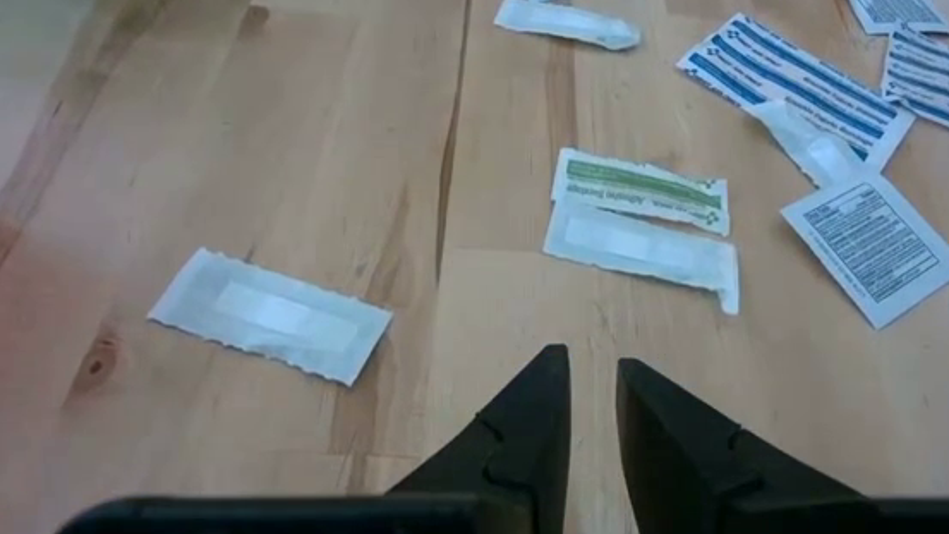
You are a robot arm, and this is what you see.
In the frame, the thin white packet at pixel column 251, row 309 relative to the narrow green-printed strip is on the left.
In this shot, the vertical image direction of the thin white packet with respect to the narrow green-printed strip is down.
